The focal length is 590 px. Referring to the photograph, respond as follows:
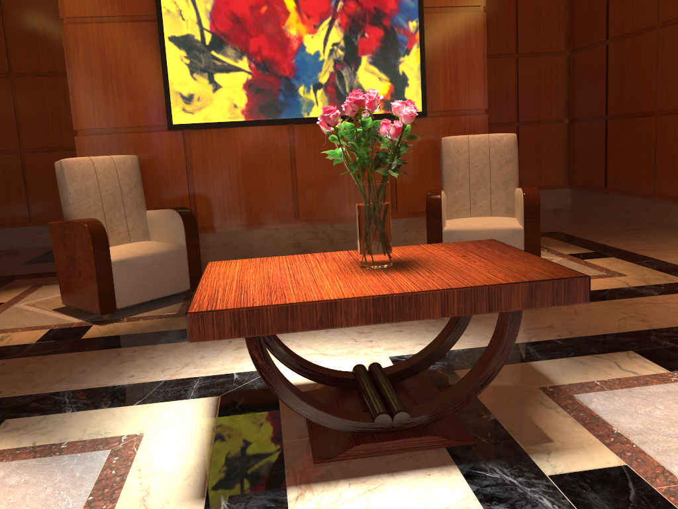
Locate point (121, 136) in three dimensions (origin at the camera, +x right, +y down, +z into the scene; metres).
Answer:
(-1.63, -0.71, 4.41)

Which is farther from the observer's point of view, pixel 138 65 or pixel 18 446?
pixel 138 65

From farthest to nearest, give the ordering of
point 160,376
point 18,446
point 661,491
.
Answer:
point 160,376 → point 18,446 → point 661,491

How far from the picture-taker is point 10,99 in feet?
20.6

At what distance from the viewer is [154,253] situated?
3689 millimetres

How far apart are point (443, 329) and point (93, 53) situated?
11.3ft

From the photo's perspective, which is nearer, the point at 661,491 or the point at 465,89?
the point at 661,491

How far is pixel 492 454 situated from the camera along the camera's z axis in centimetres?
179

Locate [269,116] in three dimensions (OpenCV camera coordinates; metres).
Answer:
(-0.53, -0.87, 4.47)

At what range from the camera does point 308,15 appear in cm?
441

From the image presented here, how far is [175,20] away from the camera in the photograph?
429cm

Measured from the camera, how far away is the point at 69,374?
2652 millimetres

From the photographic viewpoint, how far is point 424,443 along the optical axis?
1827 millimetres

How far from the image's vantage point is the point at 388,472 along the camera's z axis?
1717 millimetres

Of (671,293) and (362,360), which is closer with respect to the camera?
(362,360)

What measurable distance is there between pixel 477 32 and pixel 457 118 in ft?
2.26

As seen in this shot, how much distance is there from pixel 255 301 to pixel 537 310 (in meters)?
2.05

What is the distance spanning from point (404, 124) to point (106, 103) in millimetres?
3251

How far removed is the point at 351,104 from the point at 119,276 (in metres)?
2.27

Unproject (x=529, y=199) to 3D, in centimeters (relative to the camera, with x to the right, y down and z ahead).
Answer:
(124, -21, 381)

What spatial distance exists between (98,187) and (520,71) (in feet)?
16.9

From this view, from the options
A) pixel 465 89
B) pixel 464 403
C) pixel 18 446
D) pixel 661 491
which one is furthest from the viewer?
pixel 465 89

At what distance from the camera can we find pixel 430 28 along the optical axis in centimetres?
461
